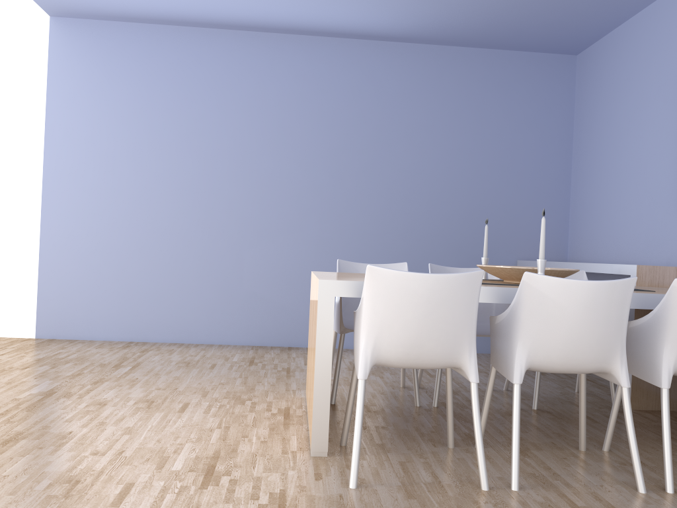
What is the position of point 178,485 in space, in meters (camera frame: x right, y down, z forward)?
(-0.55, 0.80, 2.03)

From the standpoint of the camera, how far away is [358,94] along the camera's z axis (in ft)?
16.8

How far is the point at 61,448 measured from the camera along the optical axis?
233 cm

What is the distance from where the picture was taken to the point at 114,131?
495 cm

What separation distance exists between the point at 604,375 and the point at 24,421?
8.30ft

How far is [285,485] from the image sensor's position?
2075 millimetres

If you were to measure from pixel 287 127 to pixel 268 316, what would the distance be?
5.38 ft

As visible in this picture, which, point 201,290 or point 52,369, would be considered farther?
point 201,290

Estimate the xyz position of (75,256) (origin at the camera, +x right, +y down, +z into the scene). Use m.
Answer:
(-2.21, 0.03, 4.93)

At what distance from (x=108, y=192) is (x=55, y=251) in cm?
66

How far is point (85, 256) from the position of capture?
4935 millimetres

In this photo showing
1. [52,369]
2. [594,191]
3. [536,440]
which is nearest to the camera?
[536,440]

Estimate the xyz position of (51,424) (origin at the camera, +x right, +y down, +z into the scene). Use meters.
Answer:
(-1.29, 0.77, 2.63)

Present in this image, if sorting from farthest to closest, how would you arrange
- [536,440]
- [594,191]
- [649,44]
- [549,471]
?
[594,191] > [649,44] > [536,440] > [549,471]

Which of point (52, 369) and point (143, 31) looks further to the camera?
point (143, 31)

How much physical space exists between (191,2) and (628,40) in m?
3.33

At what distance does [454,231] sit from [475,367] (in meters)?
3.07

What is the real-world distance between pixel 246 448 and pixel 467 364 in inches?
38.7

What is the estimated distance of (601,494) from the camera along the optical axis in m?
2.12

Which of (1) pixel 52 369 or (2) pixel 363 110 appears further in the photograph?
(2) pixel 363 110

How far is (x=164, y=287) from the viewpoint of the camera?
4.99 m

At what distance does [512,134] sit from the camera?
5209mm

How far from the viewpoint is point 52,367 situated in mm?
3818
